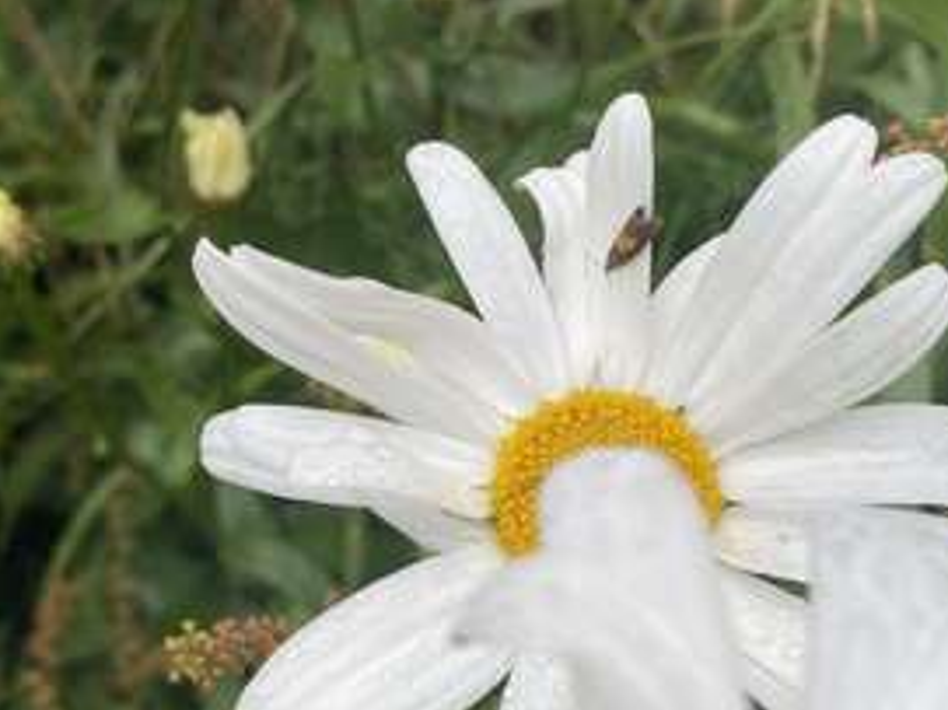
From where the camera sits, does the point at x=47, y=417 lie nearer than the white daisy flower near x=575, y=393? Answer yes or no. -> No.
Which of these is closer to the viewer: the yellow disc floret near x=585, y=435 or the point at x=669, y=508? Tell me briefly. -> Closer: the point at x=669, y=508
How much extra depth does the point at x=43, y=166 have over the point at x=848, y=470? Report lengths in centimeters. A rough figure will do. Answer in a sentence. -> I'd say 12 centimetres.
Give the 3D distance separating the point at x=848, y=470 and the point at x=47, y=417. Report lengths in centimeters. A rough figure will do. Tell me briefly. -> Estimated: 15 centimetres.
